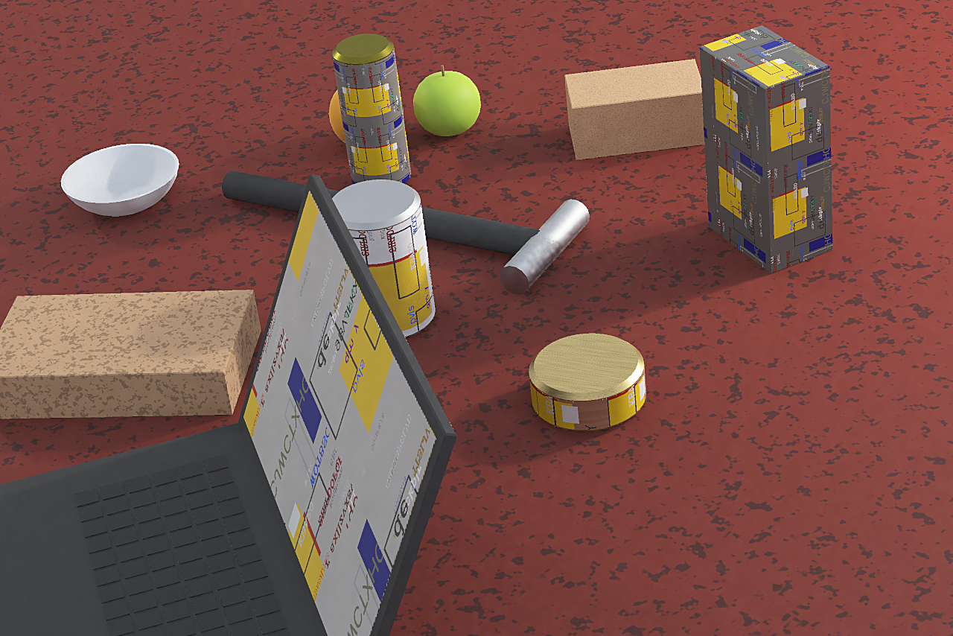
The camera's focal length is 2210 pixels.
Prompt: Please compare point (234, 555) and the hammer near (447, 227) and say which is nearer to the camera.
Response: point (234, 555)

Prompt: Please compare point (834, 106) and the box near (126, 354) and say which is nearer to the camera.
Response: the box near (126, 354)

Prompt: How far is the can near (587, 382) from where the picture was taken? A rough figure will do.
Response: 1.6 m

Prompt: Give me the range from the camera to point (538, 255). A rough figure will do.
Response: 1.8 m

